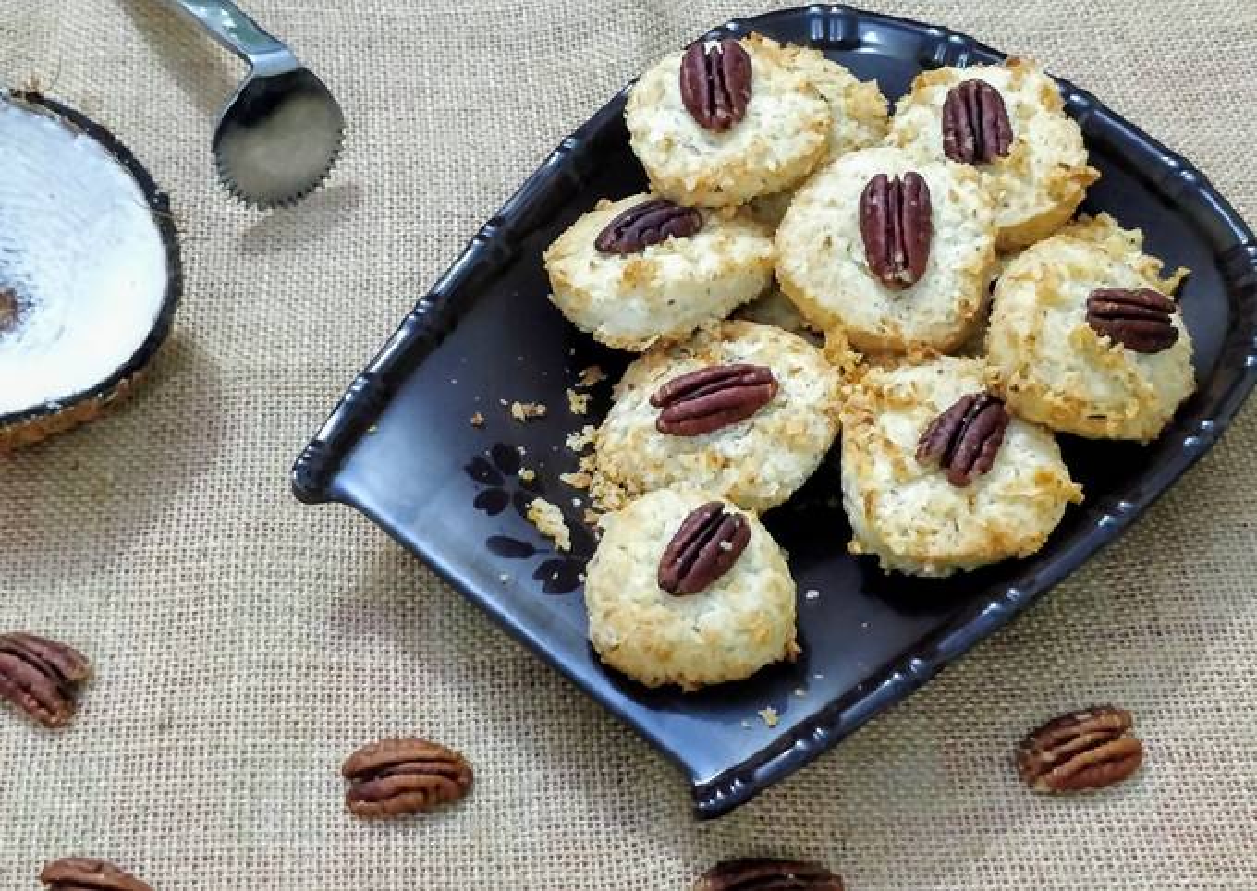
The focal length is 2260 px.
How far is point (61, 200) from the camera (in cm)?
58.6
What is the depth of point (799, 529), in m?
0.53
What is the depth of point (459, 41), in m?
0.64
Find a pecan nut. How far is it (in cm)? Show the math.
Pixel: (1080, 751)
Edges: (1017, 768), (1135, 738)
Size in pixels = √((1135 − 1017)² + (768 − 738)²) = 122 px
Real size ≈ 2.8 cm
Distance = focal length × real size / size in pixels = 2260 × 2.8 / 122 = 51.9 cm
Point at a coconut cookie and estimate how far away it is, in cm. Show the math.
Pixel: (720, 418)
Edges: (597, 451), (840, 385)
Size in pixels = √((840 − 597)² + (451 − 385)²) = 252 px
Real size ≈ 5.8 cm
Distance = focal length × real size / size in pixels = 2260 × 5.8 / 252 = 52.0 cm
